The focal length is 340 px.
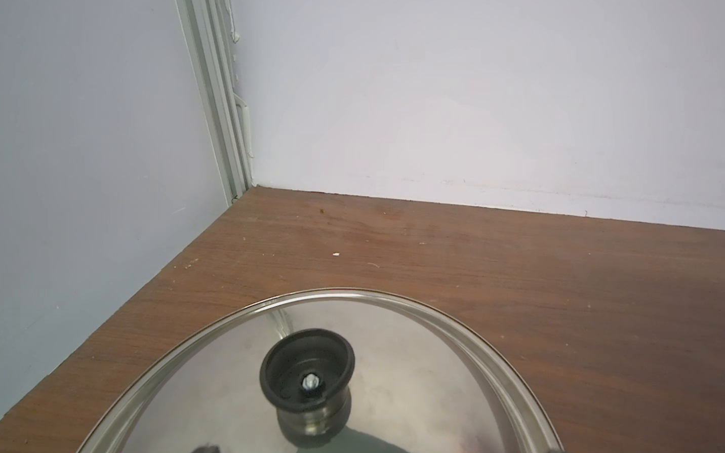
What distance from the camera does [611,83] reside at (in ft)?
1.270

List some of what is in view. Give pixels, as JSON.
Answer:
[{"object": "lid", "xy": [416, 353]}]

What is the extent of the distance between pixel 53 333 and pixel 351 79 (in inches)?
15.78

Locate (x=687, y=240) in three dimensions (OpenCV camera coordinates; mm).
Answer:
(402, 16, 402)

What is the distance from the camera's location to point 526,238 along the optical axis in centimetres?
41.0

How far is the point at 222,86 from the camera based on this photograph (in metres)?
0.482

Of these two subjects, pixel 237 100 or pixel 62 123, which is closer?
pixel 62 123

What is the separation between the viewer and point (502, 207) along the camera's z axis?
0.481 m

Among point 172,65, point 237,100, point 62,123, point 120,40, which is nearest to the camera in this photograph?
point 62,123

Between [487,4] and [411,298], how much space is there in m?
0.316

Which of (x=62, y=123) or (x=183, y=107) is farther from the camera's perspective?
(x=183, y=107)

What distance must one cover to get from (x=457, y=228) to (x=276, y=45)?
0.330 metres

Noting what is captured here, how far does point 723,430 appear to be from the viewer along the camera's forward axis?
0.210 m

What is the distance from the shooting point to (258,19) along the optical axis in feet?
1.530

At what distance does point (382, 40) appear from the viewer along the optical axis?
1.413 feet

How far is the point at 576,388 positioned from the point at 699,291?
208mm

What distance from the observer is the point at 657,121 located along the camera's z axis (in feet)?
1.280

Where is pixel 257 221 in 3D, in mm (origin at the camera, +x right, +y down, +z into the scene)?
(-145, -5, 483)
